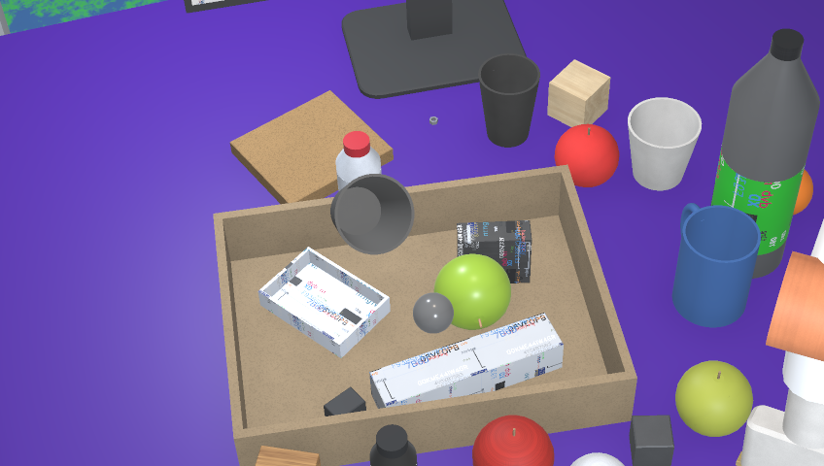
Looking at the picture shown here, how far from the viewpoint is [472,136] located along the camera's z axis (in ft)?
5.764

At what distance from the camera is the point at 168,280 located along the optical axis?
161.9cm

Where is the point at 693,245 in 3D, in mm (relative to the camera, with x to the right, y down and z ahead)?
(305, 13, 1558)

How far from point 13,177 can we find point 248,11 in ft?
1.312

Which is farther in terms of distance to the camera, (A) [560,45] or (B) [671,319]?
(A) [560,45]

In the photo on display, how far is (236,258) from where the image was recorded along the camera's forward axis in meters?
1.629

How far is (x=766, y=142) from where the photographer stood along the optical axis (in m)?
1.437

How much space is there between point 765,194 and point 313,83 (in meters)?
0.617

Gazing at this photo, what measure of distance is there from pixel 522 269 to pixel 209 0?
1.682ft

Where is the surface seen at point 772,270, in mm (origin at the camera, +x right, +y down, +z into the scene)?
(402, 42, 1598)

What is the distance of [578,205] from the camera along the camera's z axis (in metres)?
1.574

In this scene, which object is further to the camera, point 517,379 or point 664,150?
point 664,150

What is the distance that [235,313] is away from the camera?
1.573 m

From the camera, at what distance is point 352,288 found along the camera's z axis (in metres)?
1.594

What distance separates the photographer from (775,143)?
1.436 metres

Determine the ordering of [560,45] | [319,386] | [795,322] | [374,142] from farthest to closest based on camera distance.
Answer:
1. [560,45]
2. [374,142]
3. [319,386]
4. [795,322]

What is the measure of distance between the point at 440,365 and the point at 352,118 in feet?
1.338
